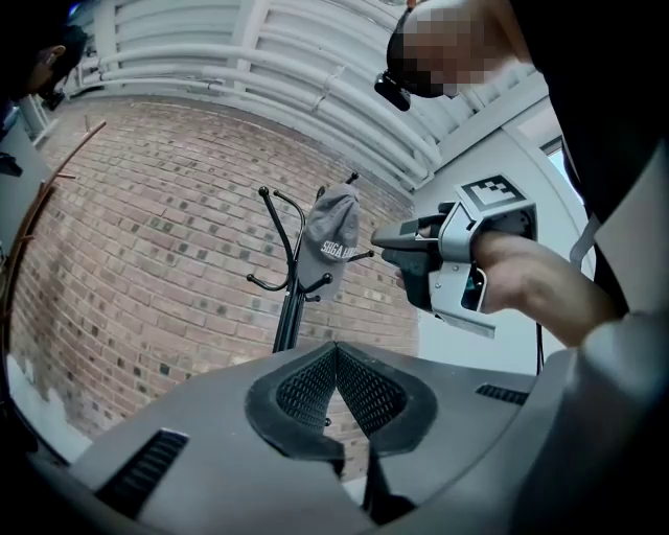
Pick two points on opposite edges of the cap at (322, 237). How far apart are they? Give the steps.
Actual size ≈ 11.7 cm
Endpoints: (303, 233), (356, 246)
Size in pixels = √((356 - 303)² + (246 - 233)²) = 55 px
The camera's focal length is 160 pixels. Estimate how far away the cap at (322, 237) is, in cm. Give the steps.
Depth = focal length × actual size / size in pixels = 160 × 11.7 / 55 = 34.0 cm
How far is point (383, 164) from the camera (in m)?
1.114
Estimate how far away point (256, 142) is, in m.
0.765
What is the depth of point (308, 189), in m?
0.845
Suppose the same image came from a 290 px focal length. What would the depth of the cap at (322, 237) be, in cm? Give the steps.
Depth = focal length × actual size / size in pixels = 290 × 11.7 / 55 = 61.7 cm
